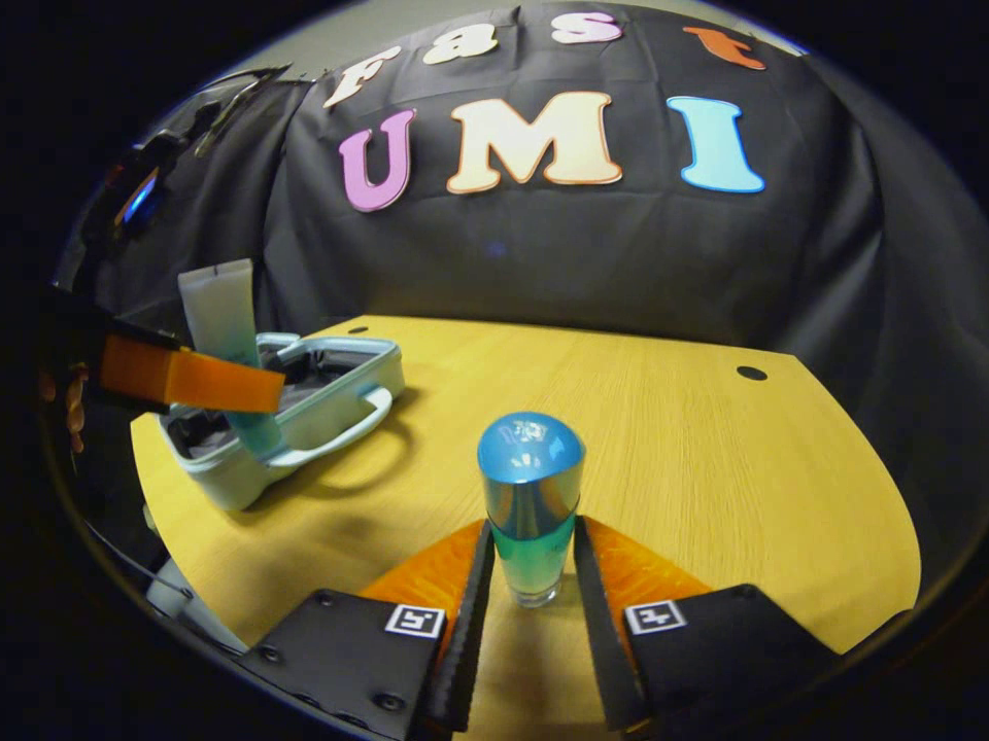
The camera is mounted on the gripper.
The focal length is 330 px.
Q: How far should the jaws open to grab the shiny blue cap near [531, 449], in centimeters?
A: 3.2
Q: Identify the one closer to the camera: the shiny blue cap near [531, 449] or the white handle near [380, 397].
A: shiny blue cap
